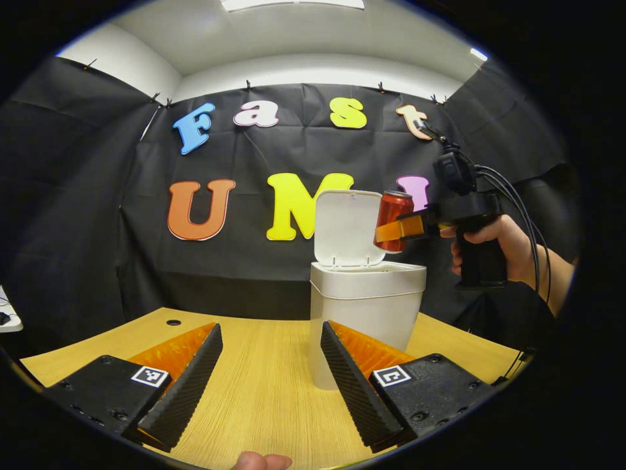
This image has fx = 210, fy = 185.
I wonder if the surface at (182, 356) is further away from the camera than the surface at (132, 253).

No.

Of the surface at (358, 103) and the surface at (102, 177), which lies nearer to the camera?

Of the surface at (358, 103) and the surface at (102, 177), the camera is closer to the surface at (102, 177).

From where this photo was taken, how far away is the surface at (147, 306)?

The surface at (147, 306) appears at a camera distance of 624 millimeters.

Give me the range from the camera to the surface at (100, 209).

From the viewpoint of this photo, the surface at (100, 209) is 486 millimeters away.

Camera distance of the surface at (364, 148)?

The z-distance from the camera to the surface at (364, 148) is 802 millimeters.

